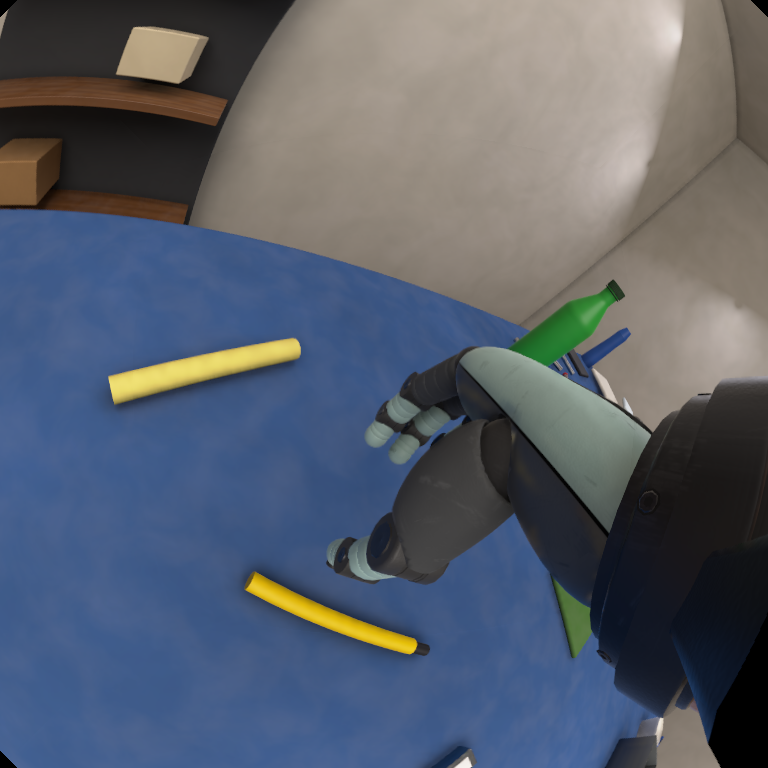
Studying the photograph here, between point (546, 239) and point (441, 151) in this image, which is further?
point (546, 239)

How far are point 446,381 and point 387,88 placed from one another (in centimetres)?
127.0

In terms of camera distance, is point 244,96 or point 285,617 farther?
point 244,96

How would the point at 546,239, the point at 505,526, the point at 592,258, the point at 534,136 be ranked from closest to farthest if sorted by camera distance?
the point at 505,526
the point at 534,136
the point at 546,239
the point at 592,258

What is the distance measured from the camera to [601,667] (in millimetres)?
322

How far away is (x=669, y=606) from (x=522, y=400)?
2.27 inches

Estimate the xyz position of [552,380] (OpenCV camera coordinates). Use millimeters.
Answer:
(43, -1, 74)

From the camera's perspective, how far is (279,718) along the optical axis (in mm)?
128

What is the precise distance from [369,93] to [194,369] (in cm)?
120.1

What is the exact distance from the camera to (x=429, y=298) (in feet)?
1.90

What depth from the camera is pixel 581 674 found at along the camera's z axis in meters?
0.29

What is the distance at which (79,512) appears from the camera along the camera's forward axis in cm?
13.3

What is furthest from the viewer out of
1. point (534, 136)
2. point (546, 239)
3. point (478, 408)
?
point (546, 239)

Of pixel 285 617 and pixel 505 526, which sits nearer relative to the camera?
pixel 285 617

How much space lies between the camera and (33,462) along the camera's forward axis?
0.12 meters

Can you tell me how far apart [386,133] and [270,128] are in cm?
45.0

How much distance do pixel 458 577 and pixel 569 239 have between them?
2341mm

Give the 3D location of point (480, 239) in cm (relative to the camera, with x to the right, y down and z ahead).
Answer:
(56.4, -84.5, 168.6)

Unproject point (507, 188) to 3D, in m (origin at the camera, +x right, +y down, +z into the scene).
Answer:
(0.647, -1.023, 1.374)

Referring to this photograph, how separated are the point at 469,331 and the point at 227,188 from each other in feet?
3.61

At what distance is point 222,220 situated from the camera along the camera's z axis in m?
1.11

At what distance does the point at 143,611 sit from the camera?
128 millimetres

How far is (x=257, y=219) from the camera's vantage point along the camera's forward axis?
3.867 ft
